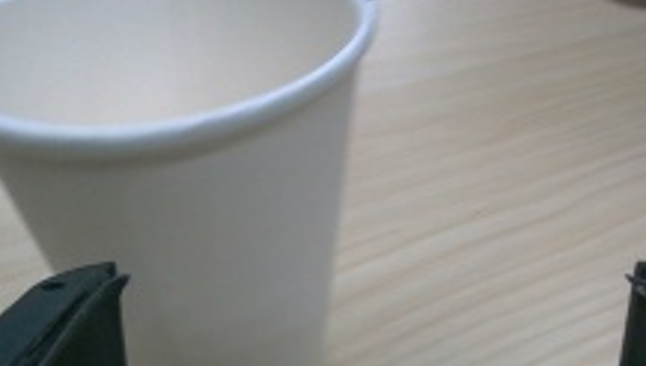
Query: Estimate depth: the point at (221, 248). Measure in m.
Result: Approximately 0.122m.
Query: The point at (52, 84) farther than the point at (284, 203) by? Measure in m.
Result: Approximately 0.032m.
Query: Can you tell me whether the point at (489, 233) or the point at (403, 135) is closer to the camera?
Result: The point at (489, 233).
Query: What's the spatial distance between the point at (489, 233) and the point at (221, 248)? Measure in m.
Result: Approximately 0.147m.
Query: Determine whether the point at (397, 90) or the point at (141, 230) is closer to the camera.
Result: The point at (141, 230).
